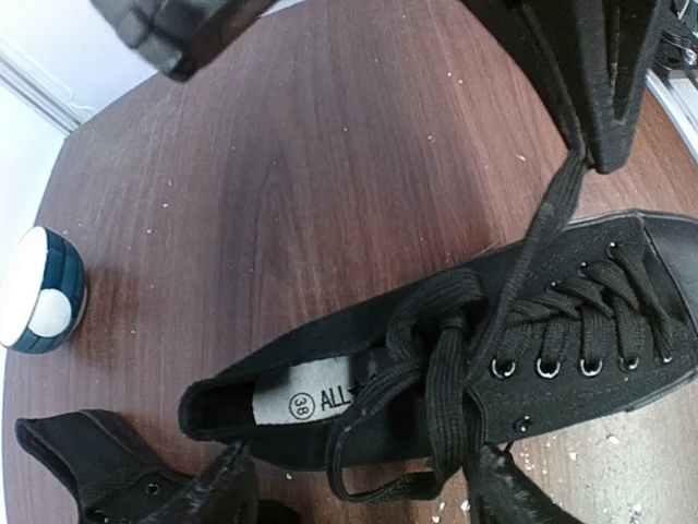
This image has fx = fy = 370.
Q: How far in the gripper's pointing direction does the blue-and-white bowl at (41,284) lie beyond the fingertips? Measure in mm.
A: 120 millimeters
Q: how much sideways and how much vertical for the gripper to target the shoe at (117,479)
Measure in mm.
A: left by 122 millimeters, down by 63 millimeters
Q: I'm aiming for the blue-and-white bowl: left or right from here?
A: left
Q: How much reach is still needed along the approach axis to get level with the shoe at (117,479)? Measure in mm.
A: 17 millimeters
